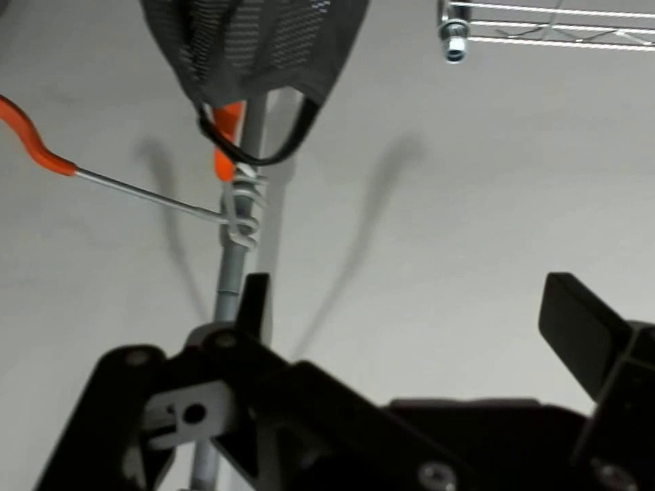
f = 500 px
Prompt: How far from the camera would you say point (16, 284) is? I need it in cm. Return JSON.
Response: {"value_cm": 80.6}

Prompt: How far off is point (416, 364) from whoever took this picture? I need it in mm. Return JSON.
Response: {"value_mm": 648}

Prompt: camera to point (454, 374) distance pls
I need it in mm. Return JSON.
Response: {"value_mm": 635}

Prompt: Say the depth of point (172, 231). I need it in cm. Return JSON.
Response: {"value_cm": 79.2}

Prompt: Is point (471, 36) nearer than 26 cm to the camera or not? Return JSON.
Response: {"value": false}

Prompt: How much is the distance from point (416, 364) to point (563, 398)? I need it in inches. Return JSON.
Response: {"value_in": 6.9}

